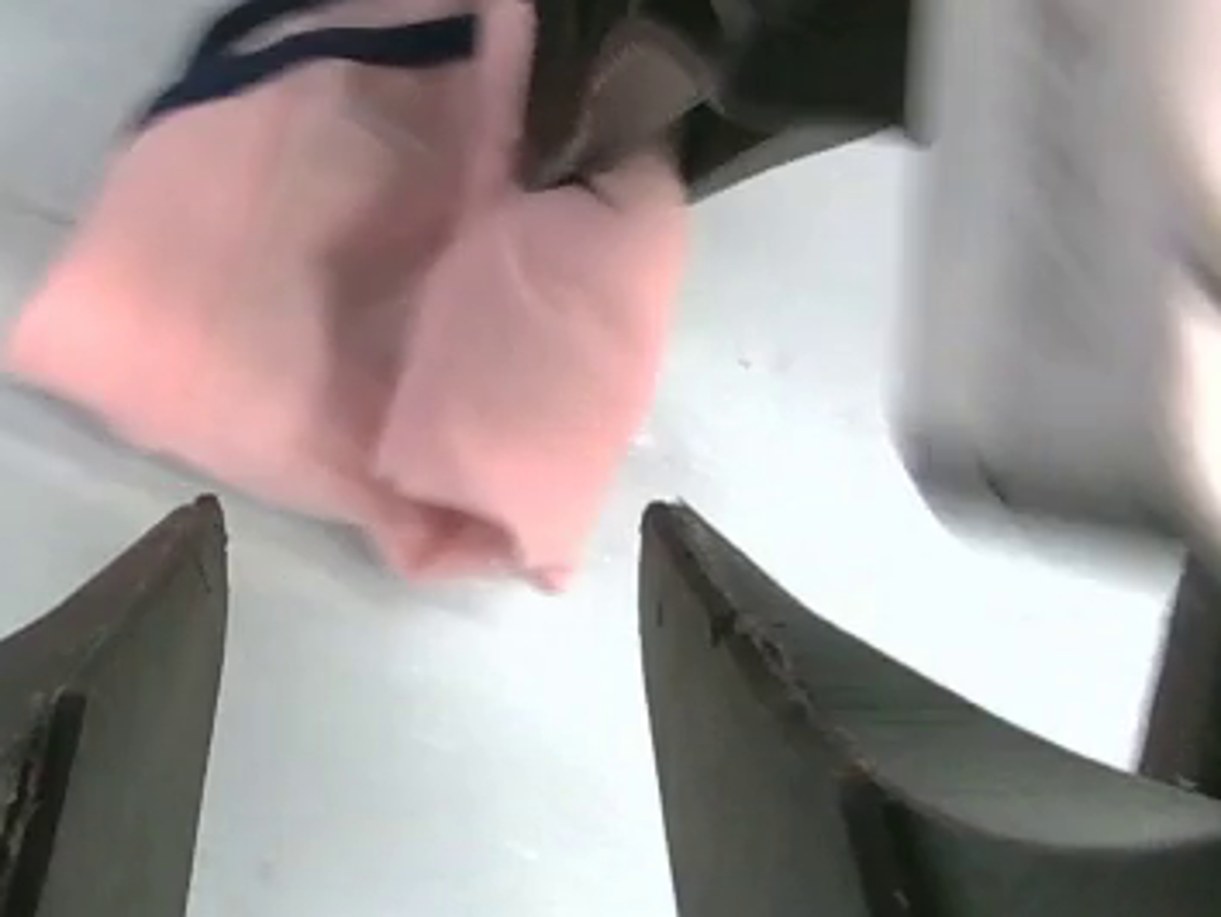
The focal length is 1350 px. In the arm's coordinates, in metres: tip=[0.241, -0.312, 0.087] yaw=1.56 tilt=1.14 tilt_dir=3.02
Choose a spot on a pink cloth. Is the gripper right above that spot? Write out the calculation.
Pink cloth: at (315, 301)
Going straight down, the gripper lands at: (323, 603)
Error right in the picture ≈ -0.006 m
Error up in the picture ≈ 0.047 m
Picture right, in the arm's axes = (cos(yaw), sin(yaw)) = (cos(1.56), sin(1.56)) = (0.011, 1.000)
Picture up, in the arm's axes = (-sin(yaw), cos(yaw)) = (-1.000, 0.011)
Move = error right × picture right + error up × picture up = -0.006 × (0.011, 1.000) + 0.047 × (-1.000, 0.011) = (-0.047, -0.005) m
Target = tip + move = (0.241, -0.312) + (-0.047, -0.005) = (0.194, -0.317) m
Distance to move = √((-0.047)² + (-0.005)²) = 0.047 m
Lined up (within 0.02 m)? 0.047 ≥ 0.02, so no
